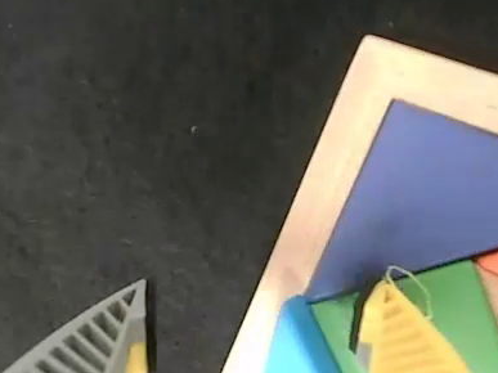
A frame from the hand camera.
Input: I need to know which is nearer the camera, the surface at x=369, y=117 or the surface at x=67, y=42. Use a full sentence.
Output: Looking at the surface at x=369, y=117 and the surface at x=67, y=42, what sits nearer the lens is the surface at x=369, y=117.
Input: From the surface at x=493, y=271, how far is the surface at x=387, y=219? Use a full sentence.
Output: The direct distance between the surface at x=493, y=271 and the surface at x=387, y=219 works out to 2.6 centimetres.
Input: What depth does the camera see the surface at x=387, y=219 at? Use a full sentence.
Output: The surface at x=387, y=219 is at a depth of 14.5 centimetres.
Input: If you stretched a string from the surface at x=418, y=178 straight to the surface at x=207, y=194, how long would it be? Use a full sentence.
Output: The distance of the surface at x=418, y=178 from the surface at x=207, y=194 is about 5.6 centimetres.
